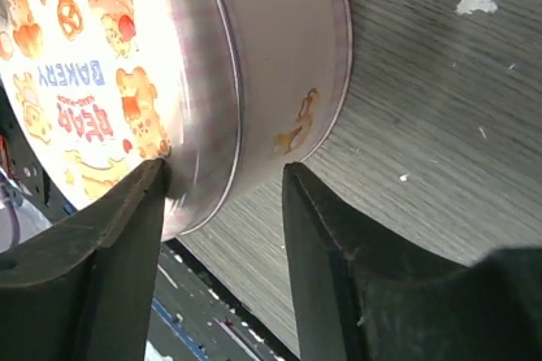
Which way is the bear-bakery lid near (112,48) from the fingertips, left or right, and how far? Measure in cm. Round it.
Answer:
I need to move sideways to line up with the bear-bakery lid near (112,48), and the move is 3 cm to the left.
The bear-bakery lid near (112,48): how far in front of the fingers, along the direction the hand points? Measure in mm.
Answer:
In the gripper's forward direction, the gap from the tips to the bear-bakery lid near (112,48) measures 24 mm.
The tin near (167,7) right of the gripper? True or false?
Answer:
false
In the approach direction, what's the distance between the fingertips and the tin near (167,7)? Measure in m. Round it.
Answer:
Along the tool axis, the tin near (167,7) sits beyond the tool tip by 0.02 m.
